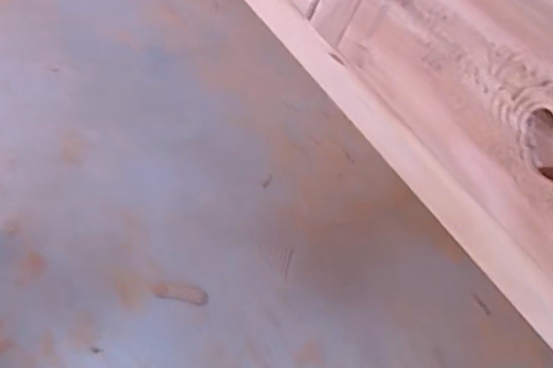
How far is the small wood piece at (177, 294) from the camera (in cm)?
60.4
